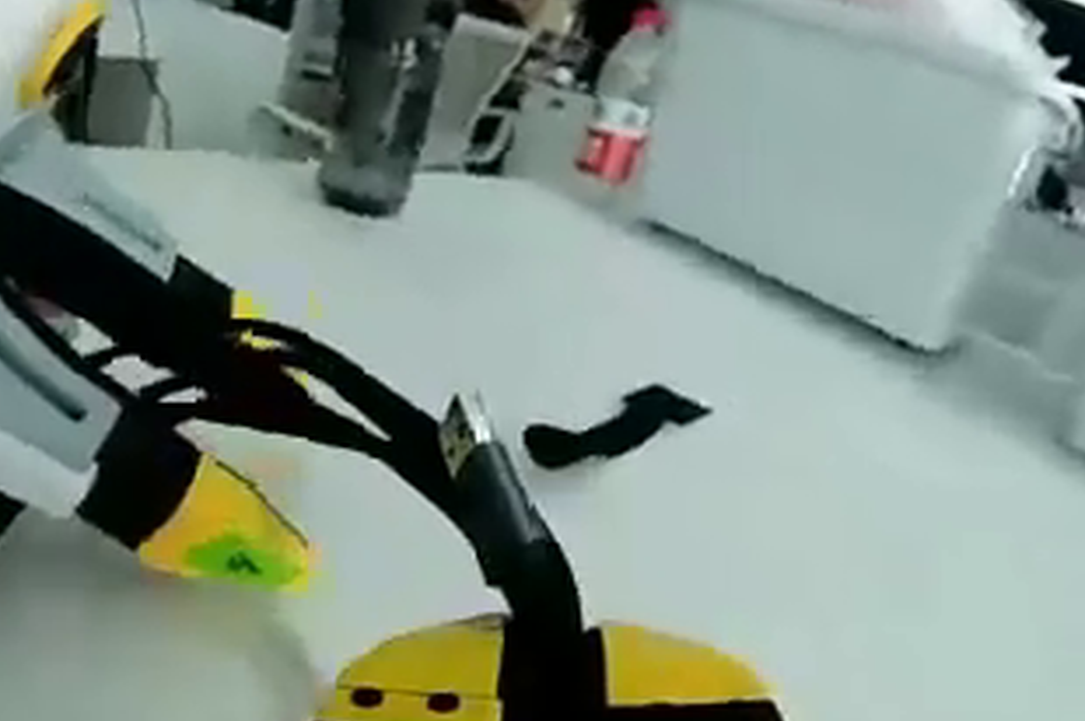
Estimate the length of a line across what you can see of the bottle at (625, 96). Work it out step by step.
True size ≈ 19.6 cm
Opposite edges: (605, 179), (647, 9)
Size in pixels = √((647 − 605)² + (179 − 9)²) = 175 px
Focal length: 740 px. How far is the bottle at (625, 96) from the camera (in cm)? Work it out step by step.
Distance from the camera = focal length × true size / size in pixels = 740 × 19.6 / 175 = 82.9 cm
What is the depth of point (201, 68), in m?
1.873
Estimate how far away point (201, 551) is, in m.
0.143
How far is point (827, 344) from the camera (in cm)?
58.1
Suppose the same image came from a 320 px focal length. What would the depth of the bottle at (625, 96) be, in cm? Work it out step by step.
Distance from the camera = focal length × true size / size in pixels = 320 × 19.6 / 175 = 35.8 cm
